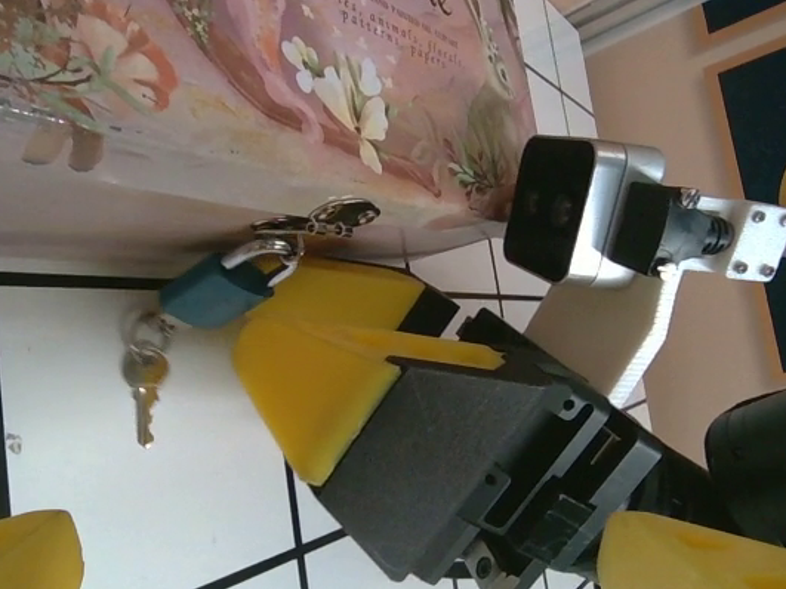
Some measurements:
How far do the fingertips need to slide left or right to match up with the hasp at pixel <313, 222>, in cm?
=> left by 0.7
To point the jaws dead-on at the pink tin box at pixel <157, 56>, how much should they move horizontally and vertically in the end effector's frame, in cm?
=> left by 3.2, then up by 6.9
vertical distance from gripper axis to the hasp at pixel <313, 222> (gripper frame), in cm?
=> up by 2.8
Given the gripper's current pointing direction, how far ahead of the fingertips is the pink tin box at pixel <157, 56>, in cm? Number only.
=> 4.3
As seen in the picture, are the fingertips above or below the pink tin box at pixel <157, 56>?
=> below
